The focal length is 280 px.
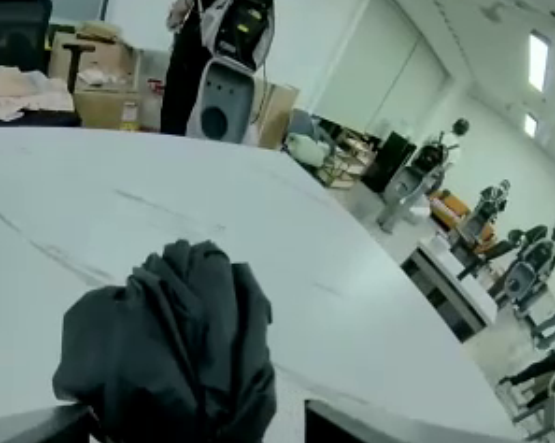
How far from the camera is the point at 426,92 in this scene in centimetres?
489.8

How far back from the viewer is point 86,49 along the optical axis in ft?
3.187

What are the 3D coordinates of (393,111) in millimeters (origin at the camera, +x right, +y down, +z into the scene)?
(1946, -1831, 4694)

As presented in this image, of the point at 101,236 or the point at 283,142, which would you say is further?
the point at 283,142

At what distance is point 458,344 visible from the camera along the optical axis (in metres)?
0.376

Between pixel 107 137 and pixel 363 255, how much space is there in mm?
406

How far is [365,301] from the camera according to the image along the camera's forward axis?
33.7 cm

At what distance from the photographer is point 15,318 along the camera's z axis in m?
0.119

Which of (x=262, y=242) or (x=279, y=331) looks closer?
(x=279, y=331)

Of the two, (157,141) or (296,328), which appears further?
(157,141)

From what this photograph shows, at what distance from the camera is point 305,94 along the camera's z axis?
324.3 centimetres

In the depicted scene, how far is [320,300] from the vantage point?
29.4cm

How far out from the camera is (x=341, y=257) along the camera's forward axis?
38.8cm

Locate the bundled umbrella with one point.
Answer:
(180,342)

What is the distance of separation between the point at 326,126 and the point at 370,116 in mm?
928

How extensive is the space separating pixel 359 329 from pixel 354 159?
4341 mm

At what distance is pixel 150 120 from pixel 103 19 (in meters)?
0.966

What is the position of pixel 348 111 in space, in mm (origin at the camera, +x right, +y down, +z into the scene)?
(1033, -1563, 4070)
